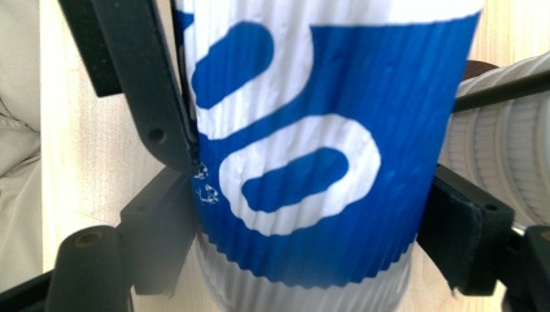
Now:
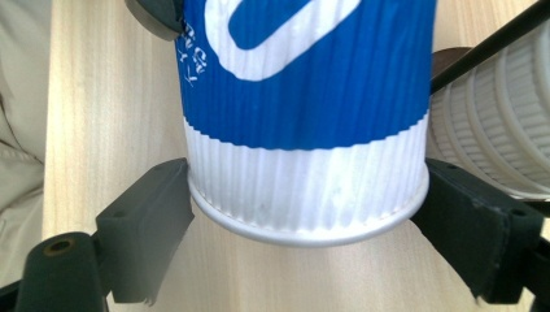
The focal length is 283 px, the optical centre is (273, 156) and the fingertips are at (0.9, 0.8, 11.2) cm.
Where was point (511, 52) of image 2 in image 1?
[517, 104]
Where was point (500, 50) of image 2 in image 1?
[505, 100]
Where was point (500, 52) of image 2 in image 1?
[506, 102]
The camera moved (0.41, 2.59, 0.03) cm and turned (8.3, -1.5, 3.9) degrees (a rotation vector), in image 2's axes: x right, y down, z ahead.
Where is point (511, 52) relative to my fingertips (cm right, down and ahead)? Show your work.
Same point in image 1: (517, 104)
Lens distortion: small
With the camera's turn undone = (517, 104) rotated by (-8.3, 1.5, -3.9) degrees = (522, 128)
Disparity in y = 128 - 52 = 76 px
Pixels from centre = 128 - 156 = -28 px
Depth = (focal length * move down - pixels from centre * move ahead) / disparity = (283 * 2.59 - (-28) * 0.03) / 76 = (732.97 - (-0.84)) / 76 = 733.81 / 76 = 9.7 cm
Right of the camera = (x - centre x) * depth / focal length = (511 - 273) * 9.7 / 283 = 8.2 cm
Down from the camera = (y - centre y) * depth / focal length = (52 - 156) * 9.7 / 283 = -3.6 cm
Offset = (right, down, depth) - fingertips = (8.2, -3.6, 9.7) - (0.9, 0.8, 11.2) = (7.3, -4.4, -1.5) cm
Between the fingers? no
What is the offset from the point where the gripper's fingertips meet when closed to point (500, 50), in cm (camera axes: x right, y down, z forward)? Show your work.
Same point in image 1: (505, 100)
Lens distortion: small
With the camera's turn undone = (505, 100) rotated by (-8.3, 1.5, -3.9) degrees = (509, 125)
Disparity in y = 125 - 50 = 75 px
Pixels from centre = 125 - 156 = -31 px
Depth = (focal length * move down - pixels from centre * move ahead) / disparity = (283 * 2.59 - (-31) * 0.03) / 75 = (732.97 - (-0.93)) / 75 = 733.9 / 75 = 9.8 cm
Right of the camera = (x - centre x) * depth / focal length = (500 - 273) * 9.8 / 283 = 7.9 cm
Down from the camera = (y - centre y) * depth / focal length = (50 - 156) * 9.8 / 283 = -3.7 cm
Offset = (right, down, depth) - fingertips = (7.9, -3.7, 9.8) - (0.9, 0.8, 11.2) = (7.0, -4.5, -1.4) cm
Between the fingers? no
